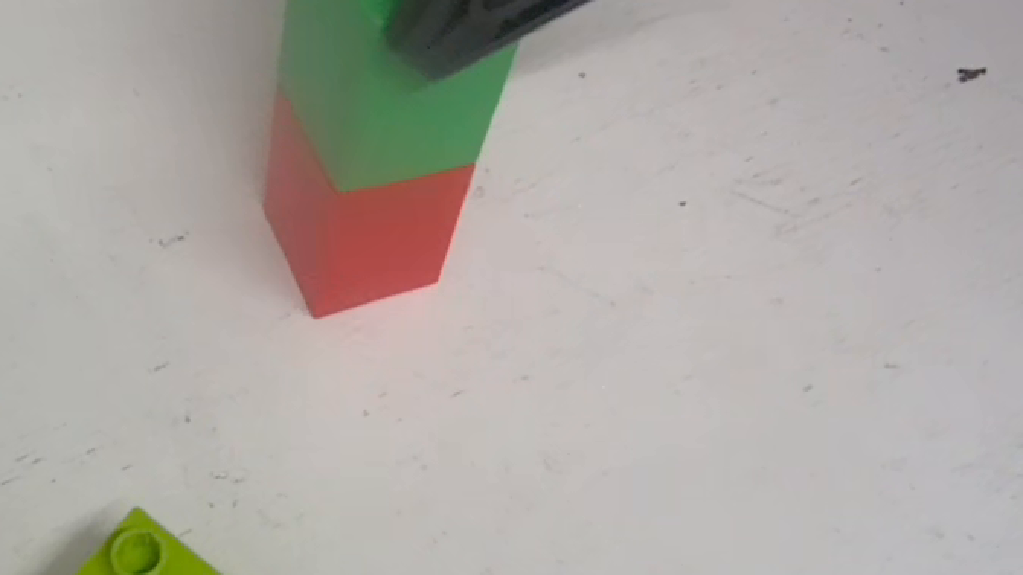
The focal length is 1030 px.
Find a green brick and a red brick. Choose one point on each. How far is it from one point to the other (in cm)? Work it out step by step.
Green brick: pixel (336, 14), depth ≈ 17.7 cm
Red brick: pixel (368, 234), depth ≈ 21.2 cm
Difference across the image ≈ 3.1 cm
Depth difference = 21.2 − 17.7 = 3.5 cm
Straight-line distance = √(difference across the image² + depth difference²) = √(3.1² + 3.5²) = 4.7 cm
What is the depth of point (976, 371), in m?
0.254
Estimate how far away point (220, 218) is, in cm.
23.9
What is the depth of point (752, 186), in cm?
27.3
